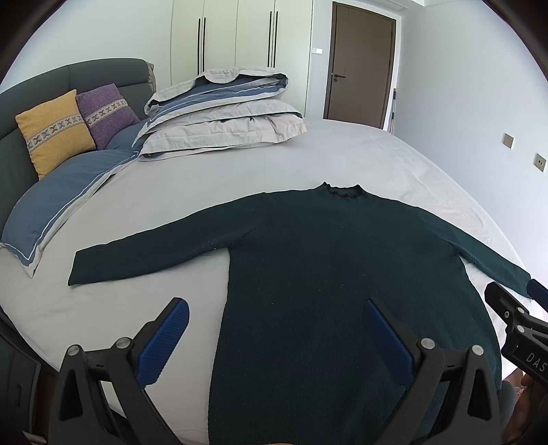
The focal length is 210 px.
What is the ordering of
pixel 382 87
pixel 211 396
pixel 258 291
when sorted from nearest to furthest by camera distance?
pixel 211 396
pixel 258 291
pixel 382 87

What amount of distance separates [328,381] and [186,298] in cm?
22.6

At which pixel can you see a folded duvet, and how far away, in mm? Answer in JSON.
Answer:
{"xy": [223, 113], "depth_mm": 722}

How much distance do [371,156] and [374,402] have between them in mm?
867

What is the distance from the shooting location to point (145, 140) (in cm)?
71.9

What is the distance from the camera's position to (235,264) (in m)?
0.325

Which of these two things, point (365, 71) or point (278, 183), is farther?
point (365, 71)

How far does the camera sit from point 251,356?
0.217 meters

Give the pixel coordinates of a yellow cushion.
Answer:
(55, 130)

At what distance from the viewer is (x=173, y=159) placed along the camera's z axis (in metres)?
0.702

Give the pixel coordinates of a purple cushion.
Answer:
(106, 113)

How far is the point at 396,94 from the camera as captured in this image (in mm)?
2111

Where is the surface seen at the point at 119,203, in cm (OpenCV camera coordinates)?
(-45.0, -9.8, 48.3)

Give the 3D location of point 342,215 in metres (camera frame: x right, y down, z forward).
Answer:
(0.145, -0.045, 0.434)

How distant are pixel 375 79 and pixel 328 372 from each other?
3.322m

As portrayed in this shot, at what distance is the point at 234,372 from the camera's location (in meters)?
0.200

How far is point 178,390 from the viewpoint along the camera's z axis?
0.183m

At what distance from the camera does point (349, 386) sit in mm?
186

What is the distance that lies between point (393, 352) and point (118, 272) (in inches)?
15.97

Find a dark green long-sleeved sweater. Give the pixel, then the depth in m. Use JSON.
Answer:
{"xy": [325, 260], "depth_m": 0.336}

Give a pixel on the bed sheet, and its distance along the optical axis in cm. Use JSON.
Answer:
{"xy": [178, 185], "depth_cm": 54.4}

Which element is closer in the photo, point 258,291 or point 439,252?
point 258,291
